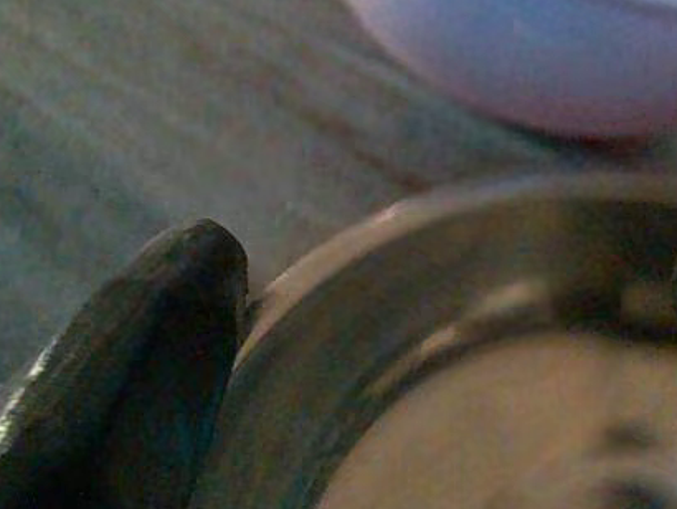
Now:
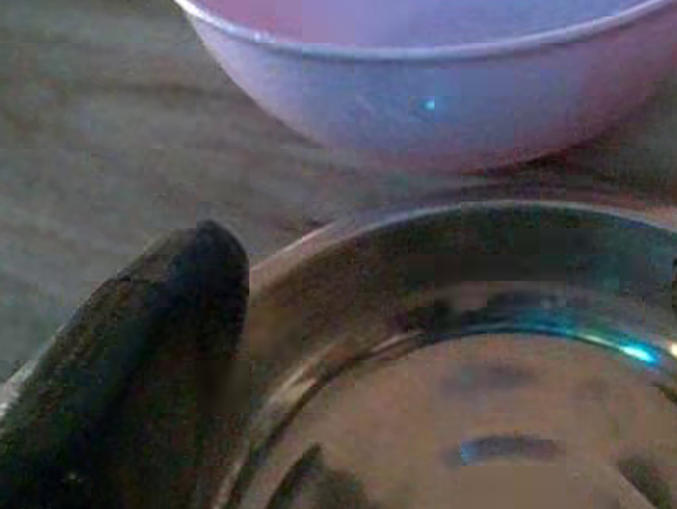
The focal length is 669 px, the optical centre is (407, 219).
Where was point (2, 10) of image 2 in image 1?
out of view
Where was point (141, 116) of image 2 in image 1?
out of view
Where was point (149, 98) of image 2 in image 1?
out of view
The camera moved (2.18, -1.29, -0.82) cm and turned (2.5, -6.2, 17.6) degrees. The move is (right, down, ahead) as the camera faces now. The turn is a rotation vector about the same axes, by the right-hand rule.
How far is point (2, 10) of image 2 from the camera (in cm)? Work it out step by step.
Same point in image 1: out of view, so can't triangulate
Depth by eye ~ 27.8 cm
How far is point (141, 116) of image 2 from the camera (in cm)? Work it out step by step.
Same point in image 1: out of view, so can't triangulate
Depth by eye ~ 21.2 cm
